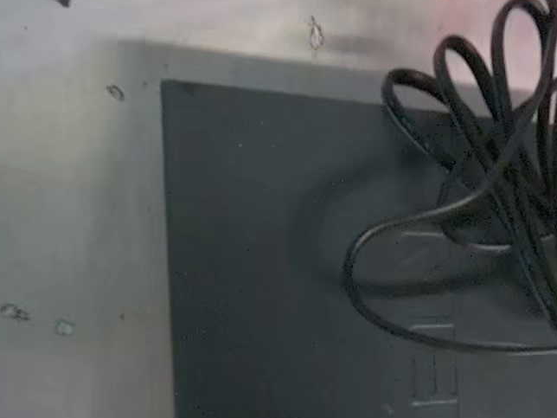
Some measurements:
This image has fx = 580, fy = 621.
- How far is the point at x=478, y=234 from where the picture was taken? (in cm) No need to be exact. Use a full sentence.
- Measured from the camera, the point at x=478, y=234 is 12 centimetres away.
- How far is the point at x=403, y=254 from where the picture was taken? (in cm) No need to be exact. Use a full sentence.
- Measured from the camera, the point at x=403, y=254 is 12 centimetres away.
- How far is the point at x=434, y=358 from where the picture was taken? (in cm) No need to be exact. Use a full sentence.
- Measured from the camera, the point at x=434, y=358 is 11 centimetres away.
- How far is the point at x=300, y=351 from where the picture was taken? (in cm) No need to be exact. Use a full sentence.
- Measured from the camera, the point at x=300, y=351 is 11 centimetres away.
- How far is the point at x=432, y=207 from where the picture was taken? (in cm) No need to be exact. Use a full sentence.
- Measured from the camera, the point at x=432, y=207 is 12 centimetres away.
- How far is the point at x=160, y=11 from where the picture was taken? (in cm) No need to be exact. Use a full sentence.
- Measured from the camera, the point at x=160, y=11 is 15 centimetres away.
